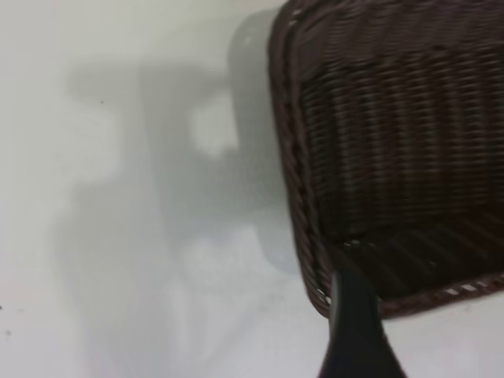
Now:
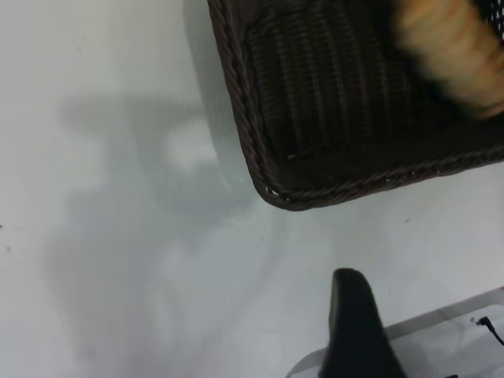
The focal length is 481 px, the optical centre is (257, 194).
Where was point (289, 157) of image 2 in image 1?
[341, 236]
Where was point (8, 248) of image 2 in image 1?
[12, 329]
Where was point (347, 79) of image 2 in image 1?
[416, 148]
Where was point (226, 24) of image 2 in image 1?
[287, 104]
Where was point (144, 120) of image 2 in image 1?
[176, 186]
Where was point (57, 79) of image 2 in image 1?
[78, 138]
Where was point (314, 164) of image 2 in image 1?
[373, 251]
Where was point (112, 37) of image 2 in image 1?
[144, 91]
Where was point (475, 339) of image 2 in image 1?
out of view
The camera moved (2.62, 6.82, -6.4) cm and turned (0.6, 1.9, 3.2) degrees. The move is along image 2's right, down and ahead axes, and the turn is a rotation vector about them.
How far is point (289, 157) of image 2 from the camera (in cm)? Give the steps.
In image 1: (341, 236)
Lens distortion: small
Corrected for the turn = (341, 236) rotated by (-0.6, -1.9, -3.2) degrees = (327, 237)
Parallax in y = 237 - 157 = 80 px
Pixels from centre = 237 - 194 = 43 px
Depth = (focal length * move down - pixels from centre * move ahead) / parallax = (481 * 6.82 - 43 * (-6.4)) / 80 = (3280.42 - (-275.2)) / 80 = 3555.62 / 80 = 44.4 cm
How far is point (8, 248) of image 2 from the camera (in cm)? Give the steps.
In image 1: (12, 329)
Lens distortion: small
Corrected for the turn = (12, 329) rotated by (-0.6, -1.9, -3.2) degrees = (-1, 351)
Parallax in y = 351 - 248 = 103 px
Pixels from centre = 351 - 194 = 157 px
Depth = (focal length * move down - pixels from centre * move ahead) / parallax = (481 * 6.82 - 157 * (-6.4)) / 103 = (3280.42 - (-1004.8)) / 103 = 4285.22 / 103 = 41.6 cm
